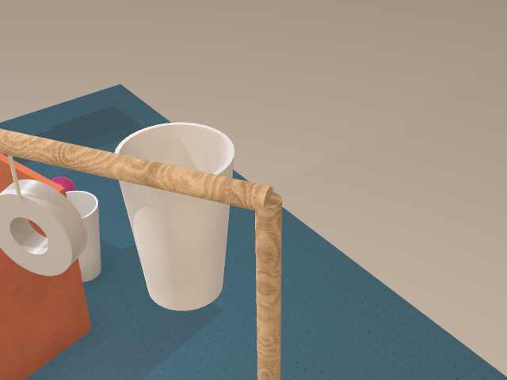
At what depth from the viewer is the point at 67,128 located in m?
1.404

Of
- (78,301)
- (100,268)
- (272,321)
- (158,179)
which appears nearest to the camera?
(158,179)

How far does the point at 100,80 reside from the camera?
2935mm

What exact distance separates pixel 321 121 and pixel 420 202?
540mm

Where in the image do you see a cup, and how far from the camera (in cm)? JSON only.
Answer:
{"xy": [178, 220], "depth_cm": 48.9}

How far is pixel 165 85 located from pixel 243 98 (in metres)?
0.314

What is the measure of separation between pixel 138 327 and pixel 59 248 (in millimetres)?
473

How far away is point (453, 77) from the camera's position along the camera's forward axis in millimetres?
2909

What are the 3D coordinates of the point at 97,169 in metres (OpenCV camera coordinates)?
(-0.095, -0.013, 0.472)

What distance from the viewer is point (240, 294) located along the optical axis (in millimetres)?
1038

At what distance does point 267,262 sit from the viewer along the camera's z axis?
46.1 cm

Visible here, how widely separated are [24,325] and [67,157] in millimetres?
473

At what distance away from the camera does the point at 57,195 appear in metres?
0.533

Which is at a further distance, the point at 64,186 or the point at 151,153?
the point at 64,186

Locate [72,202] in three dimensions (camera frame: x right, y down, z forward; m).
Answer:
(-0.245, 0.017, 1.051)

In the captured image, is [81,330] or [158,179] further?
[81,330]

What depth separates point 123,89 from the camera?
5.008 feet

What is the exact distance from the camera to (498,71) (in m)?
2.947
